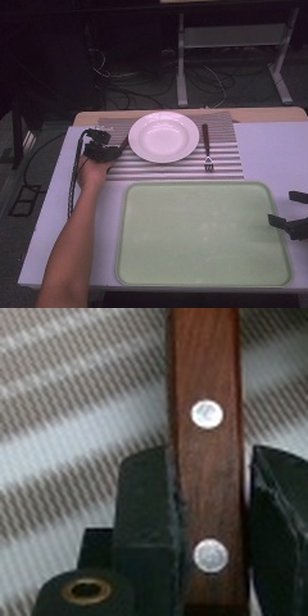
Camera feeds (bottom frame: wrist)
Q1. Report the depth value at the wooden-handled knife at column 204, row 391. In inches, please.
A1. Somewhere near 3.9 in.

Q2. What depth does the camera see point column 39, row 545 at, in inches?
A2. Point column 39, row 545 sits about 4.7 in away.

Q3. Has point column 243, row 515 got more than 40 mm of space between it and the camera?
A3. Yes

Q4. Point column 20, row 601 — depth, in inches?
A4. The depth is 4.5 in.

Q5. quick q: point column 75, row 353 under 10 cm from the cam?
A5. No

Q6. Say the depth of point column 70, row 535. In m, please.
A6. About 0.120 m.

